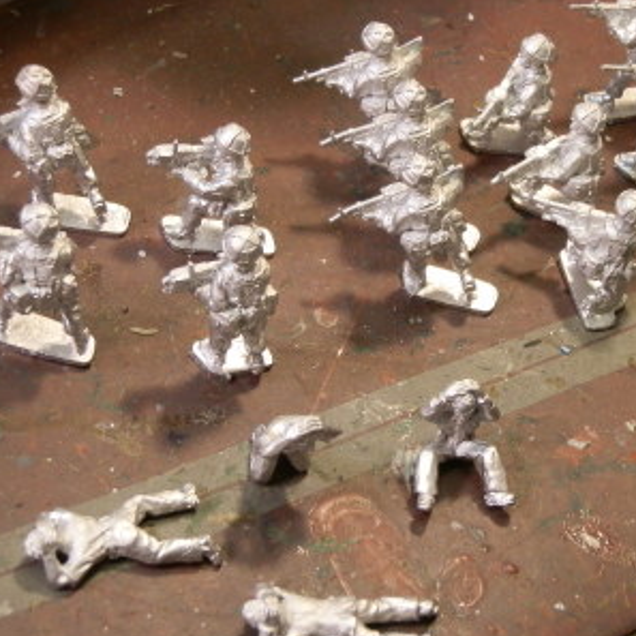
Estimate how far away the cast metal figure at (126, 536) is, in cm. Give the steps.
Edge pixels: (23, 541), (197, 507)
True size ≈ 2.1 cm
Size in the image = √((197 − 23)² + (541 − 507)²) = 177 px
Focal length ≈ 2020 px
Depth = focal length × true size / size in the image = 2020 × 2.1 / 177 = 24.0 cm
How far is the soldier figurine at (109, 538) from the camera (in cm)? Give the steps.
Edge pixels: (23, 541), (196, 509)
True size ≈ 2.1 cm
Size in the image = √((196 − 23)² + (541 − 509)²) = 176 px
Depth = focal length × true size / size in the image = 2020 × 2.1 / 176 = 24.1 cm
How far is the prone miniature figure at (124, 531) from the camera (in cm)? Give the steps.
Edge pixels: (38, 563), (209, 535)
True size ≈ 2.1 cm
Size in the image = √((209 − 38)² + (563 − 535)²) = 173 px
Depth = focal length × true size / size in the image = 2020 × 2.1 / 173 = 24.5 cm
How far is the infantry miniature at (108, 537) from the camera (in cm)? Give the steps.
Edge pixels: (22, 542), (195, 508)
True size ≈ 2.1 cm
Size in the image = √((195 − 22)² + (542 − 508)²) = 176 px
Depth = focal length × true size / size in the image = 2020 × 2.1 / 176 = 24.1 cm
